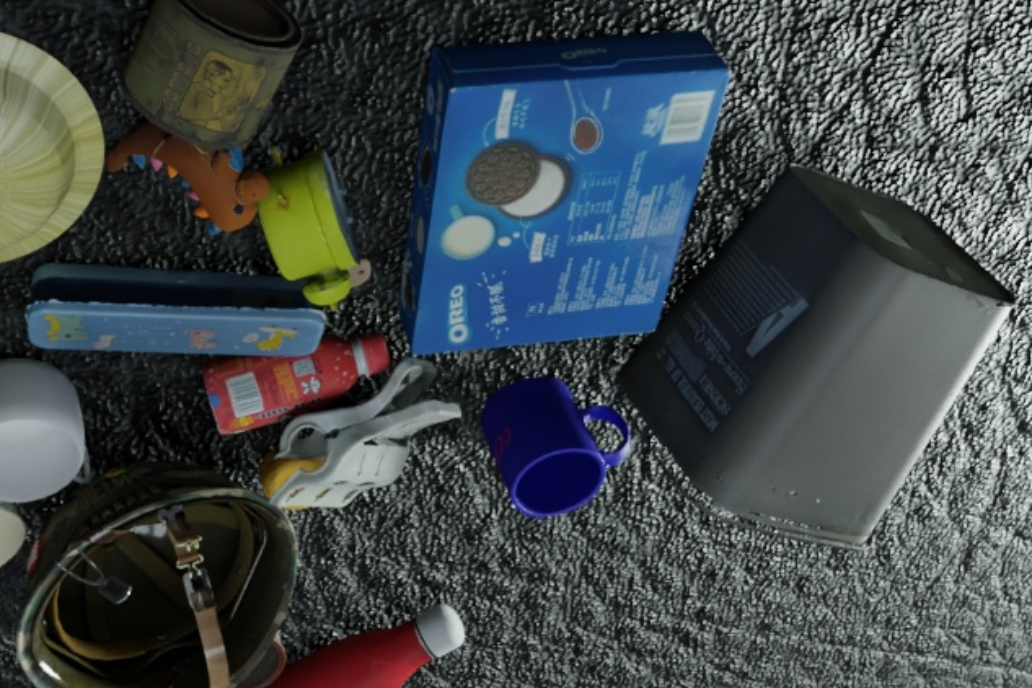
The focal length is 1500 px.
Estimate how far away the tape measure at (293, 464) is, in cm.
121.8
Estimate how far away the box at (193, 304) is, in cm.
105.1
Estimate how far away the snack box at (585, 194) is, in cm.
105.9
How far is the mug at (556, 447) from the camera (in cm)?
121.7
